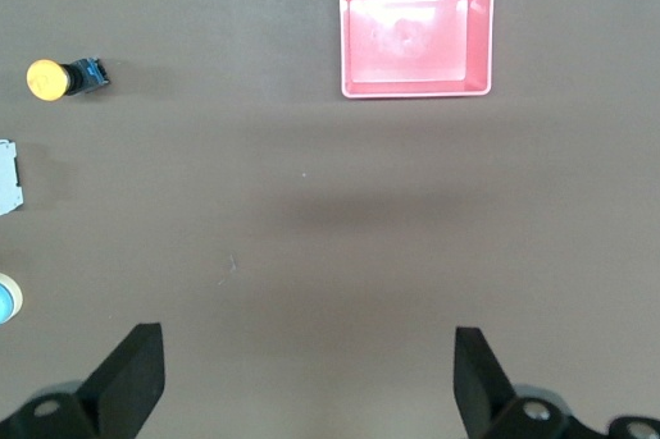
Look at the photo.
Can you estimate how wide the yellow button located at 49,81 actually is, in centimetres? Answer in a sentence. Edge to edge, the yellow button located at 49,81 spans 3.9 cm.
How far is the yellow button located at 49,81 from me, looking through this camera, in centimetres? Answer in a sentence. By my estimate, the yellow button located at 49,81 is 47.0 cm from the camera.
If I'm looking through this camera, how far away is the pink bin located at 415,36, in centimetres? Answer in a sentence. The range from the camera to the pink bin located at 415,36 is 53.5 cm.
